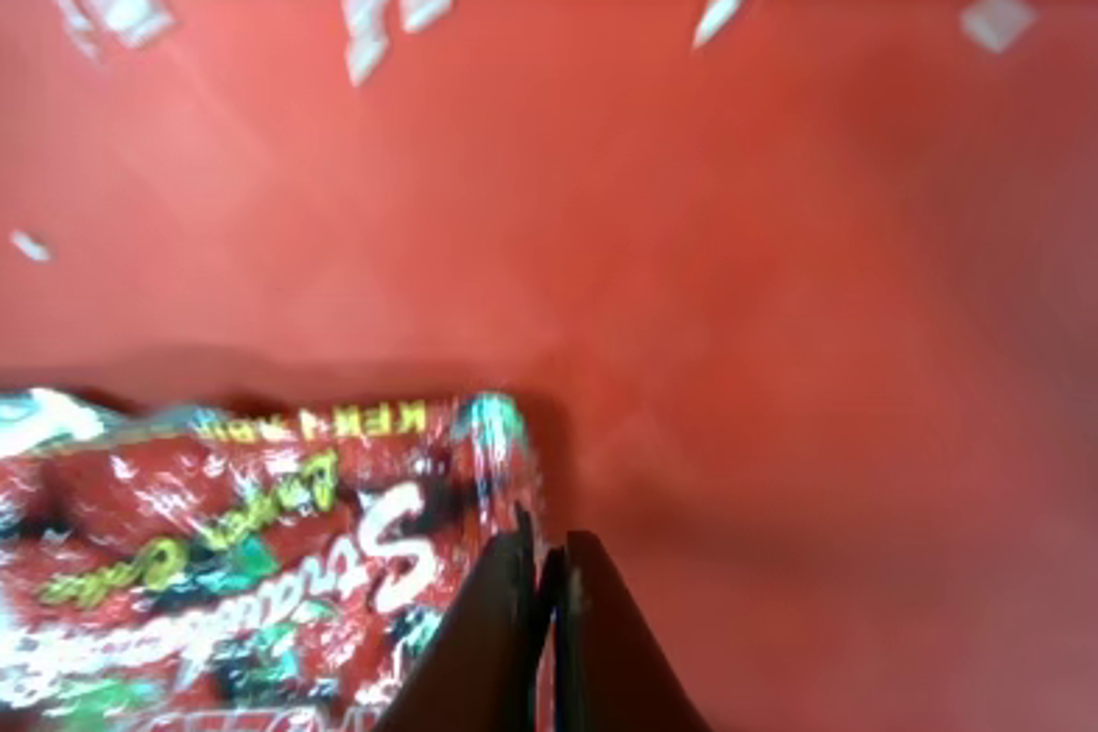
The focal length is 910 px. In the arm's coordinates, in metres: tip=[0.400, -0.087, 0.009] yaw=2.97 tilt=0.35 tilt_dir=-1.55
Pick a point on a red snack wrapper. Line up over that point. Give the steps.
Red snack wrapper: at (174, 579)
Where the gripper would land: (552, 526)
Gap right in the image ≈ -0.044 m
Gap up in the image ≈ -0.006 m
Image right, in the arm's axes = (cos(yaw), sin(yaw)) = (cos(2.97), sin(2.97)) = (-0.985, 0.171)
Image up, in the arm's axes = (-sin(yaw), cos(yaw)) = (-0.171, -0.985)
Move = gap right * image right + gap up * image up = -0.044 * (-0.985, 0.171) + (-0.006) * (-0.171, -0.985) = (0.044, -0.002) m
Goal = tip + move = (0.400, -0.087) + (0.044, -0.002) = (0.444, -0.089) m
Distance to move = sqrt(0.044^2 + (-0.002)^2) = 0.044 m
Lined up already (within 0.02 m)? 0.044 >= 0.02, so no
